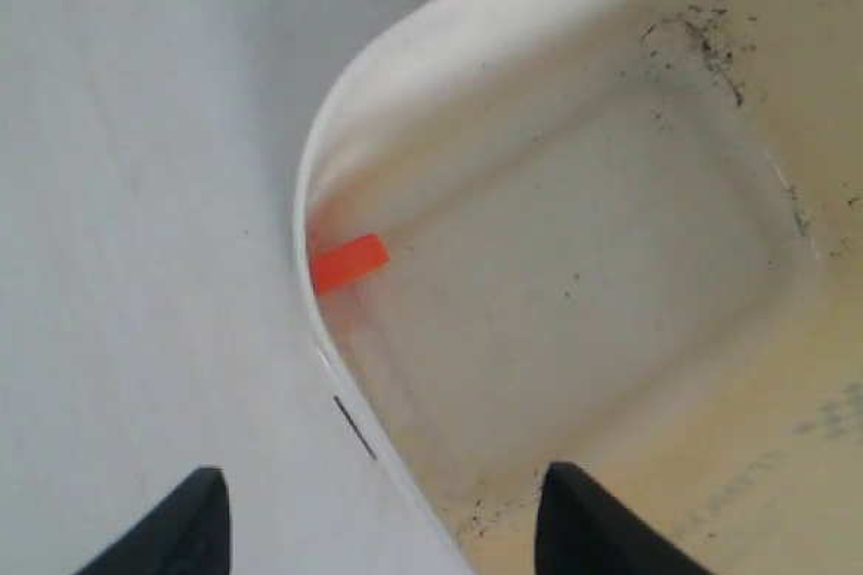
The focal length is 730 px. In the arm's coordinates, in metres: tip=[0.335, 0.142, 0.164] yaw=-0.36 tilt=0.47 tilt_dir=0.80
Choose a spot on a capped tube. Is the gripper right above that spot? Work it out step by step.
Capped tube: at (349, 263)
Going straight down, the gripper lands at: (291, 433)
Gap right in the image ~ 0.019 m
Gap up in the image ~ 0.066 m
Image right, in the arm's axes = (cos(yaw), sin(yaw)) = (cos(-0.36), sin(-0.36)) = (0.936, -0.352)
Image up, in the arm's axes = (-sin(yaw), cos(yaw)) = (0.352, 0.936)
Move = gap right * image right + gap up * image up = 0.019 * (0.936, -0.352) + 0.066 * (0.352, 0.936) = (0.041, 0.055) m
New position = tip + move = (0.335, 0.142) + (0.041, 0.055) = (0.376, 0.197) m
Distance to move = sqrt(0.041**2 + 0.055**2) = 0.069 m
Lined up (within 0.02 m)? 0.069 >= 0.02, so no
